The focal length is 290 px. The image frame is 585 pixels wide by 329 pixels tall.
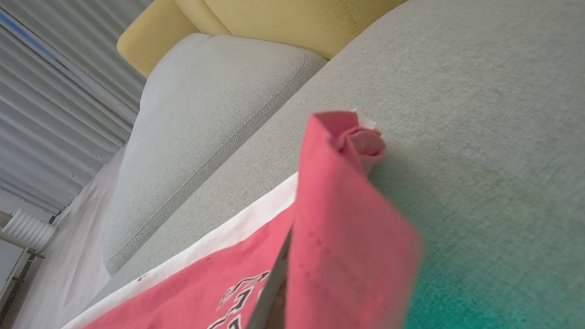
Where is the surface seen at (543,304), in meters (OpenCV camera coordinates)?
(0.084, 0.046, 0.083)

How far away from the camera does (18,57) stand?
2.792 meters

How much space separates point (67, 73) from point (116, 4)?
2.657ft

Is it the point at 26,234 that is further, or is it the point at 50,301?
the point at 26,234

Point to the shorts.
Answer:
[349, 261]

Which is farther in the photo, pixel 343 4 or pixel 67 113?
pixel 67 113

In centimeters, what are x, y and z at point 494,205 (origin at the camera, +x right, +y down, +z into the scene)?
(8.5, 1.7, 11.3)

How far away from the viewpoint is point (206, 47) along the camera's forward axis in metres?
1.158

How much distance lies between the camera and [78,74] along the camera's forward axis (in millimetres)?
2991

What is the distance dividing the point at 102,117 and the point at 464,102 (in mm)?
3707

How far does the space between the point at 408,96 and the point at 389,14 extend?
20.2 cm

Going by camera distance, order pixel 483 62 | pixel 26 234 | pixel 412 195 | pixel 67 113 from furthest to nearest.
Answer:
1. pixel 67 113
2. pixel 26 234
3. pixel 483 62
4. pixel 412 195

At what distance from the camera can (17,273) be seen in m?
2.140

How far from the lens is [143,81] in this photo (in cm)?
319.4

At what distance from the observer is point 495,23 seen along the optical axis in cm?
19.4

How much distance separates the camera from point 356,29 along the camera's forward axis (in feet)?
1.494

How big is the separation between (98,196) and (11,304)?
106.1 cm

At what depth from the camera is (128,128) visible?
129.73 inches
